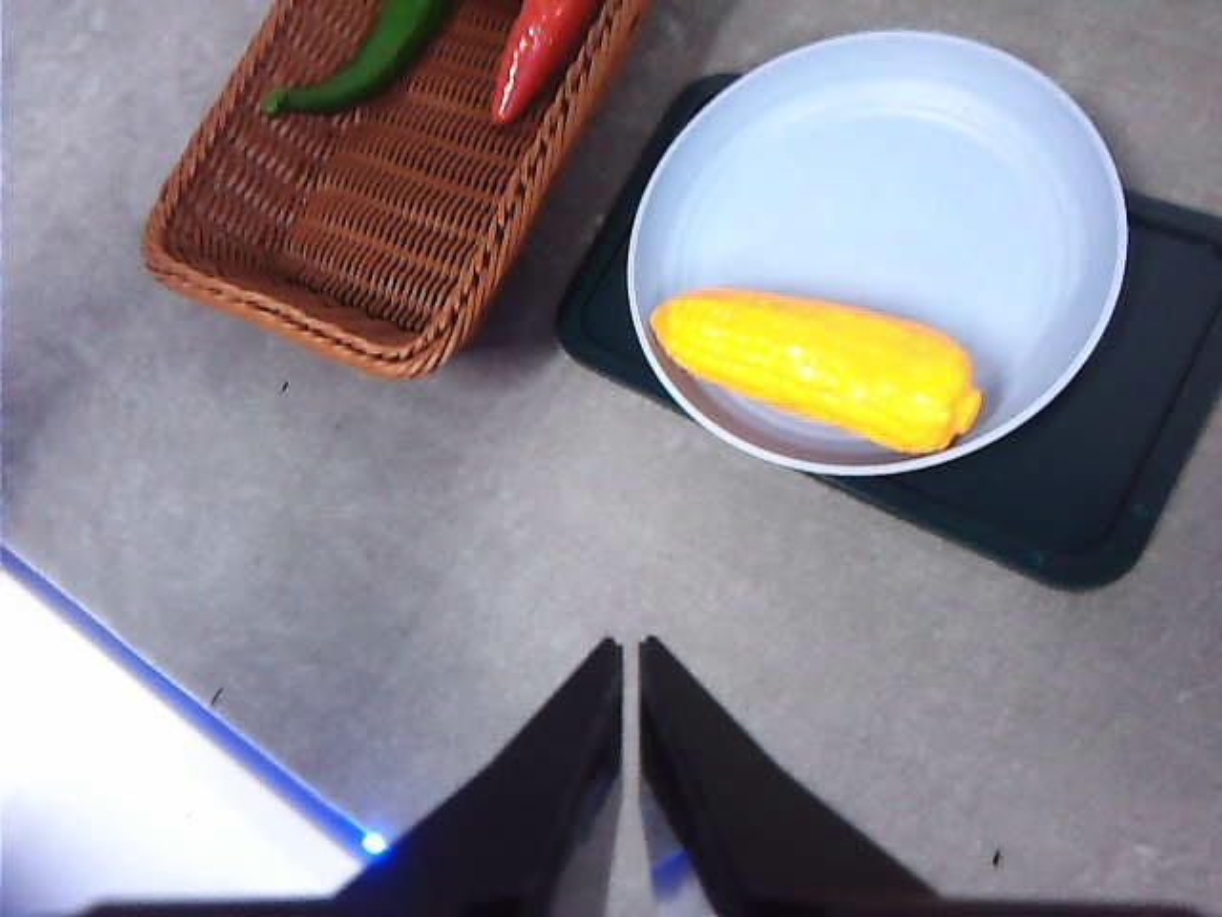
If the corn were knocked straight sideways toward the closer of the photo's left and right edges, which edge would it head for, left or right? right
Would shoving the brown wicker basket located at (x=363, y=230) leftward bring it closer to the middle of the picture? no
